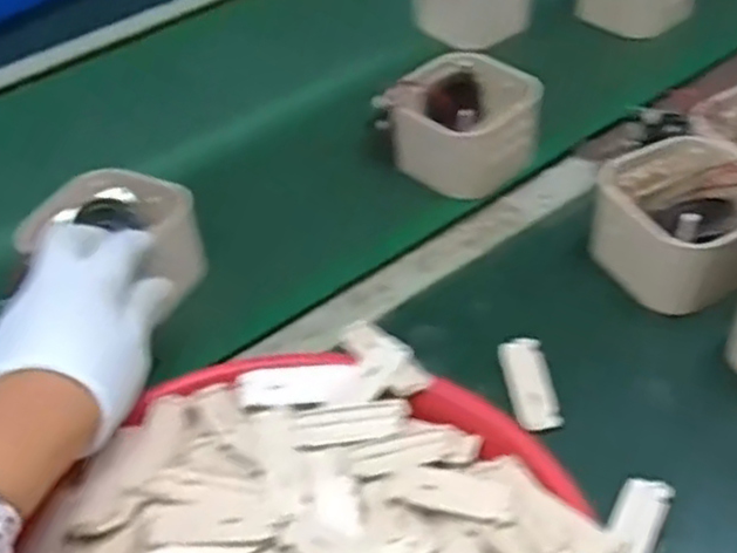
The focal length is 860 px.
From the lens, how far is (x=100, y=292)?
0.44 m

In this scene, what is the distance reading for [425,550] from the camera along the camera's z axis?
399 millimetres

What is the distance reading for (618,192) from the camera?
52.4cm

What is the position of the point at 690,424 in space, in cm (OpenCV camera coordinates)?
(17.7, 8.2, 47.0)

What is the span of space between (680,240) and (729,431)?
0.364 ft

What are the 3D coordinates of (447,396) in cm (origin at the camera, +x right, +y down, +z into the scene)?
(4.1, 6.2, 44.5)

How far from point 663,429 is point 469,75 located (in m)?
0.29

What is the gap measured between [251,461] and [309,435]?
3.2 cm

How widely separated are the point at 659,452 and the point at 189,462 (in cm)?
24.6

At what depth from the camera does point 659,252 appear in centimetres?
50.3

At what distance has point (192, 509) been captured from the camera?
40.9cm

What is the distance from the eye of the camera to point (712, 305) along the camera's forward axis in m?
0.52

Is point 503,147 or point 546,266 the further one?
point 503,147

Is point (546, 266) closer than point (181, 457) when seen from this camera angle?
No

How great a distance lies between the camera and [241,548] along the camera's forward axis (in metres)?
0.40

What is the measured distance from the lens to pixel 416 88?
2.034 feet

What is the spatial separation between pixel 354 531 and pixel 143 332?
150 millimetres

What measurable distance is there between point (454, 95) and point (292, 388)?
276 mm

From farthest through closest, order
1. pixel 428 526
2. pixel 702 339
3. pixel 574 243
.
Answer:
pixel 574 243 > pixel 702 339 > pixel 428 526

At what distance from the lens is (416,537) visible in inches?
15.88

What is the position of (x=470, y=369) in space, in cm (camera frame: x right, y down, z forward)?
(5.8, 5.3, 49.1)

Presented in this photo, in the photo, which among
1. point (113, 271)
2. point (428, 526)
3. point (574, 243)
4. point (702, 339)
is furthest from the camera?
point (574, 243)

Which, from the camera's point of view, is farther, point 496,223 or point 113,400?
point 496,223
